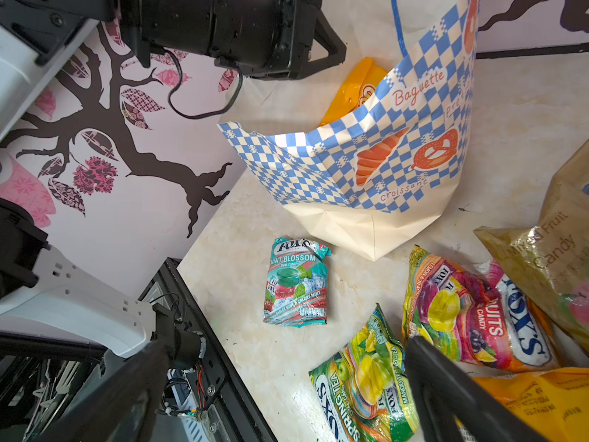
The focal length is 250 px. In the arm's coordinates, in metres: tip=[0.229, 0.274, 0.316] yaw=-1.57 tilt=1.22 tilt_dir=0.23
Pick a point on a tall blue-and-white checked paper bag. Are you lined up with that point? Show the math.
Tall blue-and-white checked paper bag: pixel (365, 177)
Spot straight below the gripper: (418, 399)
Offset right in the picture ≈ 0.035 m, after correcting for the viewing angle (in raw pixels, the point is left of the landing spot)
Offset up in the picture ≈ 0.155 m
Picture right, in the arm's axes = (cos(yaw), sin(yaw)) = (cos(-1.57), sin(-1.57)) = (0.001, -1.000)
Picture up, in the arm's axes = (-sin(yaw), cos(yaw)) = (1.000, 0.001)
Move = offset right × picture right + offset up × picture up = 0.035 × (0.001, -1.000) + 0.155 × (1.000, 0.001) = (0.155, -0.035) m
Target = tip + move = (0.229, 0.274) + (0.155, -0.035) = (0.384, 0.239) m
Length of the move = √(0.155² + (-0.035)²) = 0.159 m
Lined up (within 0.02 m)? 0.159 ≥ 0.02, so no
